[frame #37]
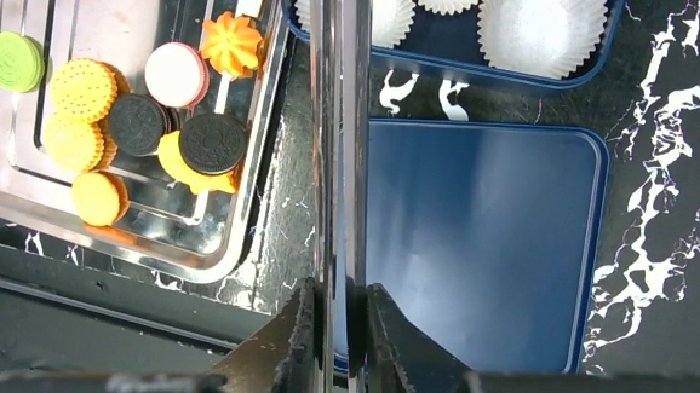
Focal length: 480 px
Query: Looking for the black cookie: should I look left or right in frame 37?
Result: left
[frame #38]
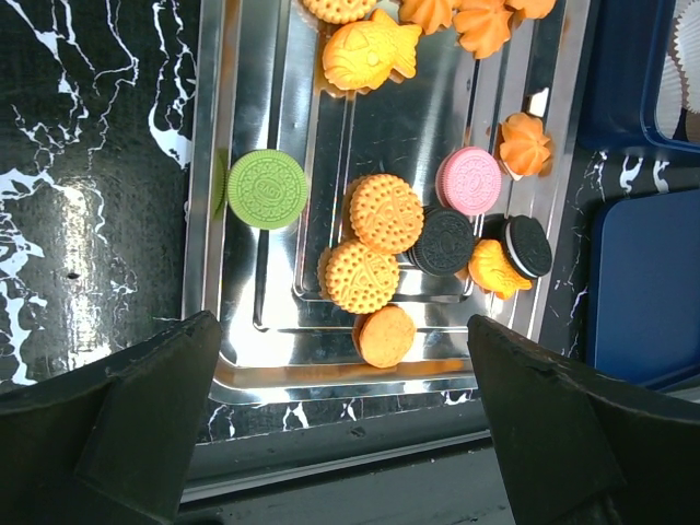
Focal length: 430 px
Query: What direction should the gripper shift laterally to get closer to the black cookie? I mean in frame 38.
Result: right
